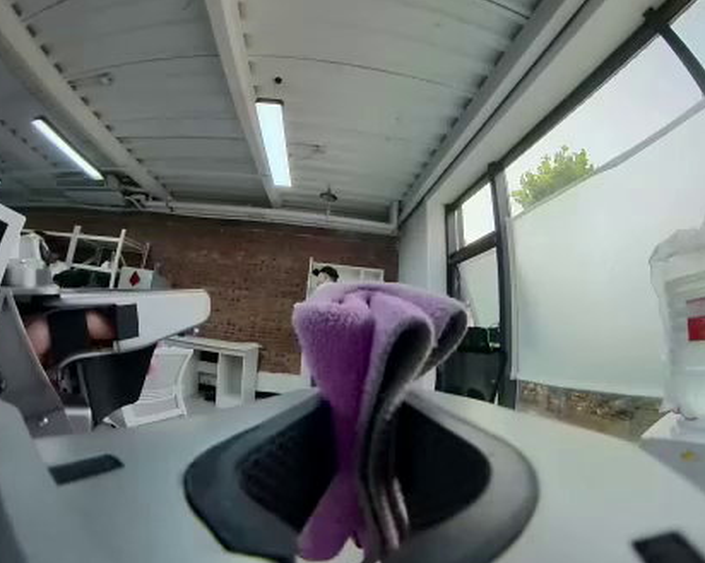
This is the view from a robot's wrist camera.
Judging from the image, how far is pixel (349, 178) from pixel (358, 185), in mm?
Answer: About 188 millimetres apart.
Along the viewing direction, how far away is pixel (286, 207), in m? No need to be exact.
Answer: About 3.73 metres.
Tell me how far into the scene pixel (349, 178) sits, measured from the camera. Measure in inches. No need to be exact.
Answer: Roughly 117 inches from the viewpoint.
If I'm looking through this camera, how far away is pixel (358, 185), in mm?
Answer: Depth: 3130 millimetres.
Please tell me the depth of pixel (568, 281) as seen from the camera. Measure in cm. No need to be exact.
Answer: I'd estimate 128 centimetres.
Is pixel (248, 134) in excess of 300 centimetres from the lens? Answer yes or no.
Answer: no
